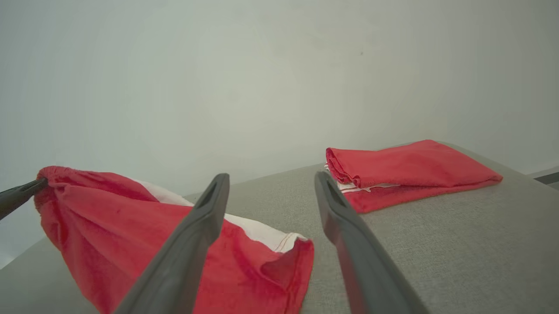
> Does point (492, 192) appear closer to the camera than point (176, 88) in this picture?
yes
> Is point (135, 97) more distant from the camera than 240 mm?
yes
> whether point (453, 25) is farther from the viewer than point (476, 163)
yes
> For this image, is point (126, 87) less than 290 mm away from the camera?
no
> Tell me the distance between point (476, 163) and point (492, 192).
about 54 mm
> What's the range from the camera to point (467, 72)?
about 531 mm
